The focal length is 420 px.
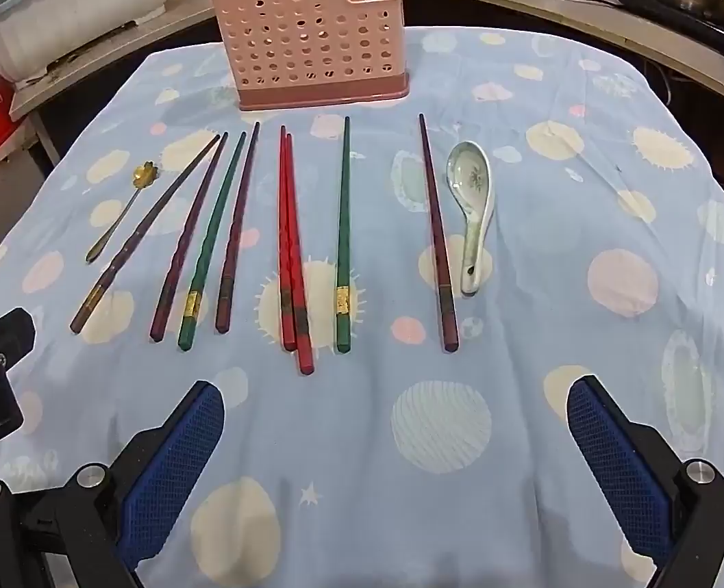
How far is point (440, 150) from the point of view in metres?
0.324

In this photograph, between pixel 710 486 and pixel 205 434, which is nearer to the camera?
pixel 710 486

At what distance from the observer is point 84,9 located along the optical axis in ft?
1.668

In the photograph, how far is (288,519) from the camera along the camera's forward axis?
17.3 cm

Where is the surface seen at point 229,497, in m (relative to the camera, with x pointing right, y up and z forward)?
(-0.064, -0.097, 0.180)

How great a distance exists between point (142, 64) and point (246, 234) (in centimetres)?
49.0

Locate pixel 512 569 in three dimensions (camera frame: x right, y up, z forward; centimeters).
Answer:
(6.1, -12.0, 14.6)

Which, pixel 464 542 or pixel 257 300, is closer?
pixel 464 542

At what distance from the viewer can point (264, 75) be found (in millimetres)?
386

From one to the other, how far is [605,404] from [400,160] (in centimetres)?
27.2

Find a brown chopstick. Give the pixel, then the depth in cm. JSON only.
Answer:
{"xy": [138, 234], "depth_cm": 30.9}

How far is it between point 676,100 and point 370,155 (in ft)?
1.966

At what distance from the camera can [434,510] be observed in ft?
0.553

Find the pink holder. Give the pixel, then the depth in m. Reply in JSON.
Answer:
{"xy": [320, 39], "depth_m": 0.347}

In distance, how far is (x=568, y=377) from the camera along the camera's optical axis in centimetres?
19.6

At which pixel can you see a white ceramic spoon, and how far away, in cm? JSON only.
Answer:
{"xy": [472, 211], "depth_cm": 28.0}

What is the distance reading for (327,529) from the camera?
0.555 feet

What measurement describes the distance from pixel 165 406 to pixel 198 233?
139 millimetres

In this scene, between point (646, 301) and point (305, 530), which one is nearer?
point (305, 530)

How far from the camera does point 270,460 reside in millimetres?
192

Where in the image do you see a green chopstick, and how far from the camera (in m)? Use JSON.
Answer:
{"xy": [209, 245], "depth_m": 0.287}

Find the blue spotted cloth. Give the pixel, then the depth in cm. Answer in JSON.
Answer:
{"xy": [531, 491], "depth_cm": 16.6}

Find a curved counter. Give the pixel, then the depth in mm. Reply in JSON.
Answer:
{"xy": [668, 33], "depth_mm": 494}
